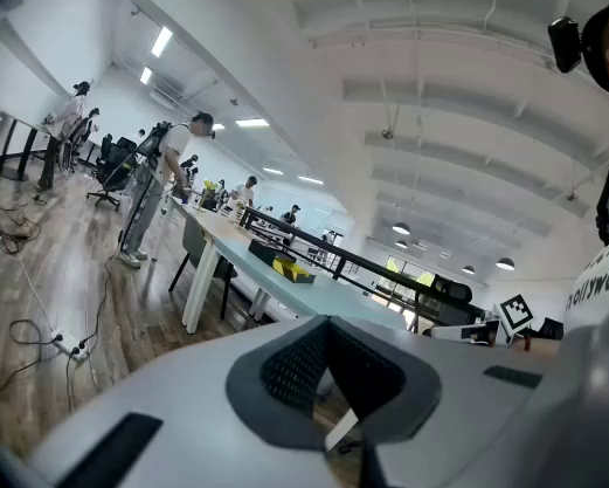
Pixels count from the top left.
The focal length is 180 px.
1. Tell me how far into the scene the spot at pixel 281,259 sits, measured from the camera. Write numbers in words.
One hundred four centimetres.
2. Tell me how far into the scene the spot at pixel 274,81 sits, measured from the camera. Write numbers in words.
One hundred sixty-seven centimetres.
3. Tell me how far into the scene the spot at pixel 185,291 sits, measured from the camera. Write numbers in words.
One hundred sixty-one centimetres.
4. Tell me how far into the scene the spot at pixel 313,155 sits, measured from the camera. Write numbers in words.
Two hundred ninety-five centimetres.
5. Tell me how far into the scene the spot at pixel 188,336 sits, measured from the camera. Write numbers in words.
One hundred twelve centimetres.
6. Tell me how far into the scene the spot at pixel 286,119 sits, measured from the camera. Write numbers in words.
Two hundred fifteen centimetres.
